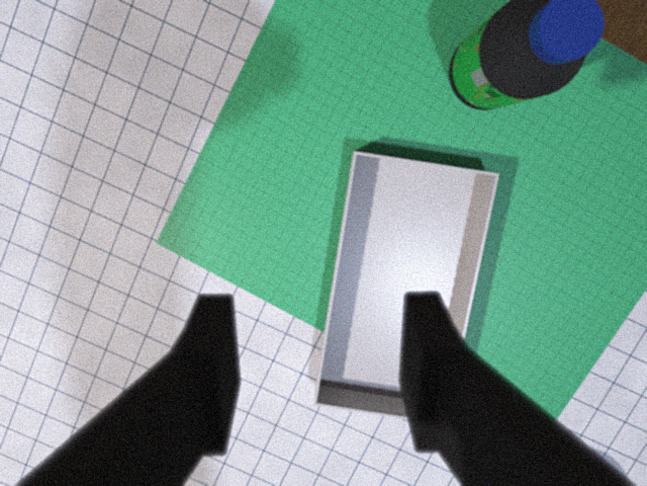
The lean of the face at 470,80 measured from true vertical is 0 degrees.
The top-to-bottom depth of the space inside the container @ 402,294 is 3.1 cm.
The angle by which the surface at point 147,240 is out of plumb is 90 degrees.
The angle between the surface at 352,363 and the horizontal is 0 degrees.
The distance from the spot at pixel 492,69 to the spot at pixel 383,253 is 16.4 cm.
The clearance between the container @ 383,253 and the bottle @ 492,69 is 4.4 cm.
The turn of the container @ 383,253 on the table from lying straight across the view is 81 degrees.
